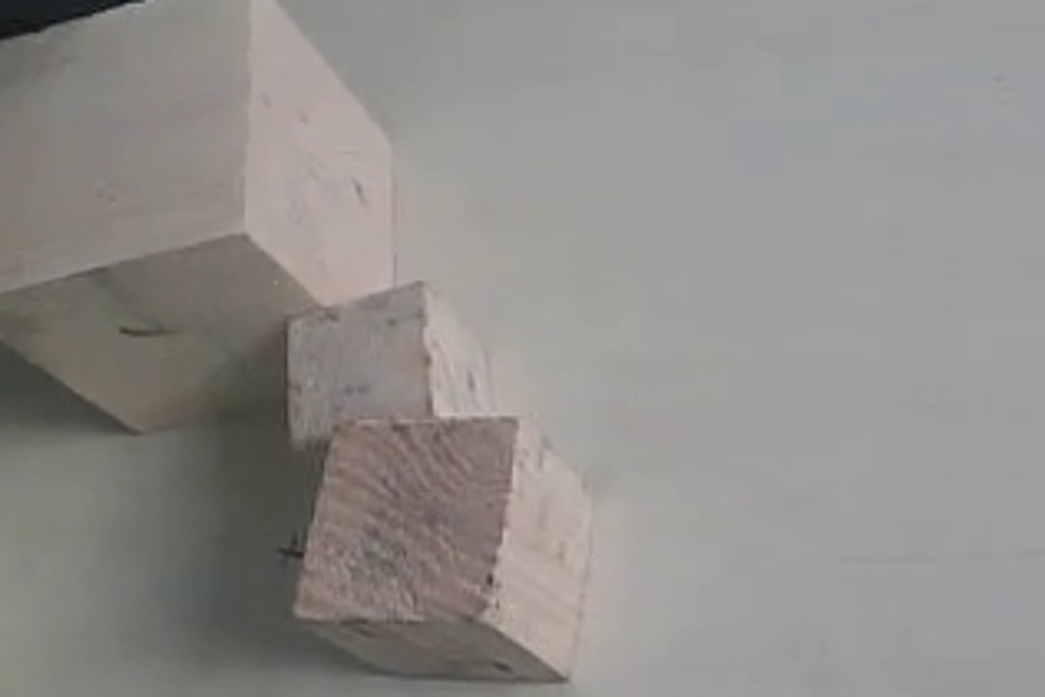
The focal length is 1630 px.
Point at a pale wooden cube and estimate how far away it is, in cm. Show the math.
Pixel: (180, 176)
Edges: (113, 10), (222, 408)
Apparent size = sqrt((222 - 113)^2 + (408 - 10)^2) = 413 px
Physical size: about 10.7 cm
Depth = focal length * physical size / apparent size = 1630 * 10.7 / 413 = 42.2 cm
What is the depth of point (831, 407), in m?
0.40
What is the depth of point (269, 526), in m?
0.44
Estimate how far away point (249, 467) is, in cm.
44.9
